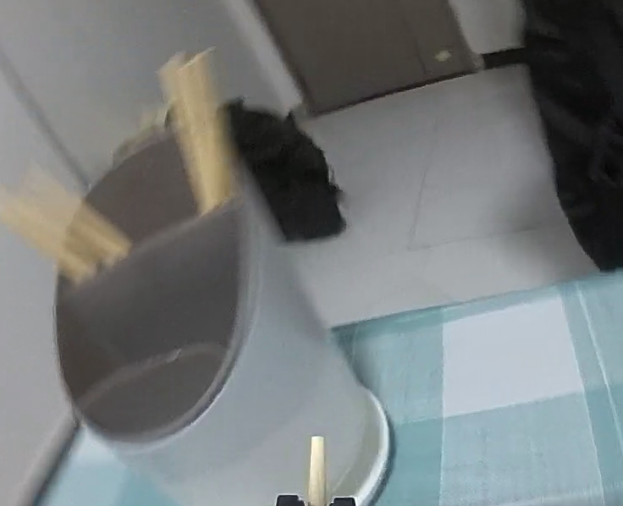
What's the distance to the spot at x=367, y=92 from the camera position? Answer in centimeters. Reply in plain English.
Close to 248 centimeters.
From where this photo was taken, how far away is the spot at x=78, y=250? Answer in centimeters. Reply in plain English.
The depth is 23 centimeters.
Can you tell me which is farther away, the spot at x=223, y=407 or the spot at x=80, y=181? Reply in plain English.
I'd go with the spot at x=80, y=181.
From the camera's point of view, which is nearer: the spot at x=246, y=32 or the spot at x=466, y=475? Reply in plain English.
The spot at x=466, y=475 is the nearer one.
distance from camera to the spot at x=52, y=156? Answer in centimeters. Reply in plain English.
It's about 124 centimeters away.
